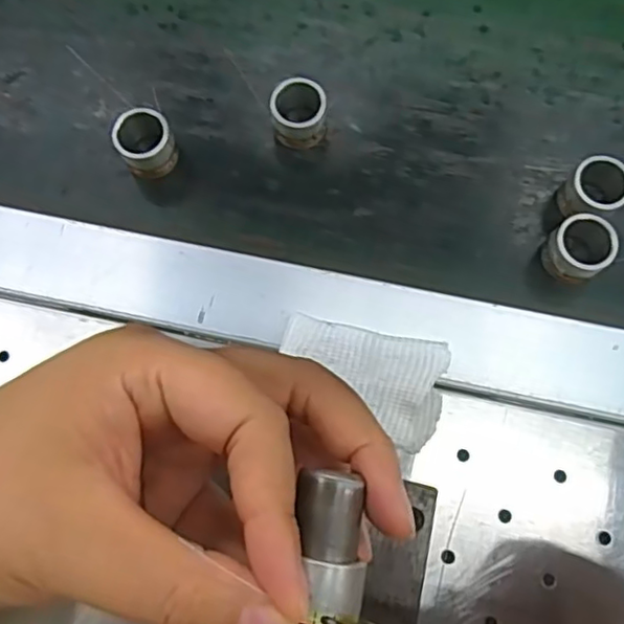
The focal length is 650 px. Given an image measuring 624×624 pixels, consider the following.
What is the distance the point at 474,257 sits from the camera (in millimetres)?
288

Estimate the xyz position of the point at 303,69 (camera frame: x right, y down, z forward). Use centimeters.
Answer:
(-0.4, -12.0, 31.7)

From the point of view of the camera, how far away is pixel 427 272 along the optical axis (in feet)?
0.941

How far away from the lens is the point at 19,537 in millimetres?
155

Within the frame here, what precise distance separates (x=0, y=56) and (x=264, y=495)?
0.275m

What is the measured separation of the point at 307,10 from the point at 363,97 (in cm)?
5.5

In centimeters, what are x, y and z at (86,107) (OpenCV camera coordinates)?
(-11.0, -10.0, 31.2)

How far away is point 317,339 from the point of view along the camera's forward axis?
0.892ft

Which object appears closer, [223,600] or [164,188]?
[223,600]

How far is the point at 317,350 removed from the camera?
0.890ft

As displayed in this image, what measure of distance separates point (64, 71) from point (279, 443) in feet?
0.794

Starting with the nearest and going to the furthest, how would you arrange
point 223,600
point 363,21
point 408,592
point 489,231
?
point 223,600 < point 408,592 < point 489,231 < point 363,21

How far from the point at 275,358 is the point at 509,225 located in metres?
0.146

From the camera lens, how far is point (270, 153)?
0.307 m

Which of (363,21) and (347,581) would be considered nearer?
(347,581)

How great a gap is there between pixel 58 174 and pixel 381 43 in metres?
0.169

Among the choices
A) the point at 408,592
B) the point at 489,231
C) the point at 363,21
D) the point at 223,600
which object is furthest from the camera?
the point at 363,21

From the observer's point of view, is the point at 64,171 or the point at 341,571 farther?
the point at 64,171

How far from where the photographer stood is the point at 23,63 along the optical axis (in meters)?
0.319

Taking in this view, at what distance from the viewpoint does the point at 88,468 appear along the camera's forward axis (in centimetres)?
16.4

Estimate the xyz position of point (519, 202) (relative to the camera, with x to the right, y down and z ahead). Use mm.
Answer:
(94, -50, 293)

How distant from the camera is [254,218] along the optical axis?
0.303m

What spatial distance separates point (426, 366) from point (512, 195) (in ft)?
0.300
